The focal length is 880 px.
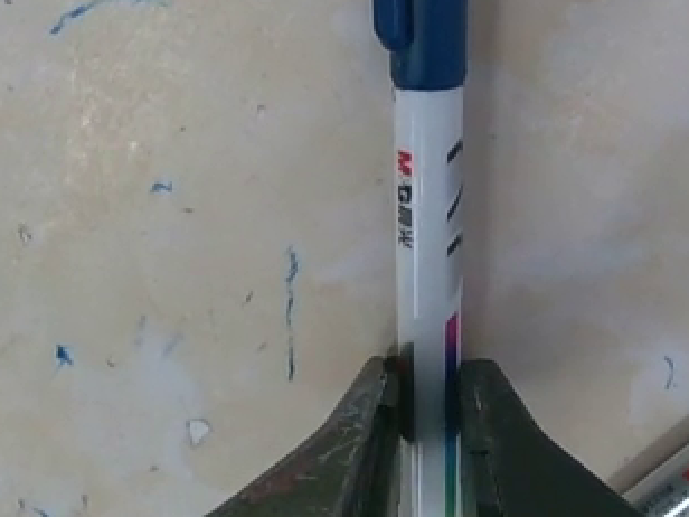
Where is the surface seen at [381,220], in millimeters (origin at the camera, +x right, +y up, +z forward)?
(6, 6, 141)

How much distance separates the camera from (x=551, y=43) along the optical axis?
0.419 feet

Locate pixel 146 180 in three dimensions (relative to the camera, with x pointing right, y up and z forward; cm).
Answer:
(-3.0, 1.2, 14.1)

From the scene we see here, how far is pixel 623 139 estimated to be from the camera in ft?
0.436

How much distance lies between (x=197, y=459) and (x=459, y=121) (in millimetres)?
78

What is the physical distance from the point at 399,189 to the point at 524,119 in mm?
23

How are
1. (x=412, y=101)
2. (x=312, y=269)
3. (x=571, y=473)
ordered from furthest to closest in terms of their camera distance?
(x=312, y=269)
(x=412, y=101)
(x=571, y=473)

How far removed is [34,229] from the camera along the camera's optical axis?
0.477 ft

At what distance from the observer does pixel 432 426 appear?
0.473 feet

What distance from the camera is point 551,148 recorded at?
134 millimetres

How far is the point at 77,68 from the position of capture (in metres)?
0.134

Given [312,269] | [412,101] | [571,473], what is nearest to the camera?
[571,473]

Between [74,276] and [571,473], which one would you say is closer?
[571,473]

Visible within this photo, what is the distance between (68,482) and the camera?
6.50 inches

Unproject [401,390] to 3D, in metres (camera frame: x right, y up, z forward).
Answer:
(0.009, -0.021, 0.139)

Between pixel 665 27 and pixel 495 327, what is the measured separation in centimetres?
5.6

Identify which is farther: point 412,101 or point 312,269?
point 312,269

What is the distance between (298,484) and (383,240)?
5.9 centimetres

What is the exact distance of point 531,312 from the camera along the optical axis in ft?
0.479

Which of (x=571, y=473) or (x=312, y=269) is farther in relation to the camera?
(x=312, y=269)

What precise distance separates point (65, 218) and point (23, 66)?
24 mm

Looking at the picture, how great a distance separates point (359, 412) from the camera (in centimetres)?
11.3
